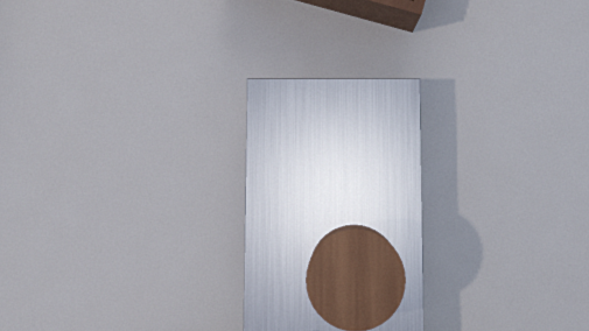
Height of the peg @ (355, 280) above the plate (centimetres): 2.7 cm
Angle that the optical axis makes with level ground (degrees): 86°
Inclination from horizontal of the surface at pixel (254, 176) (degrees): 0°
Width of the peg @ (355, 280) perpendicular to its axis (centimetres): 3.7 cm
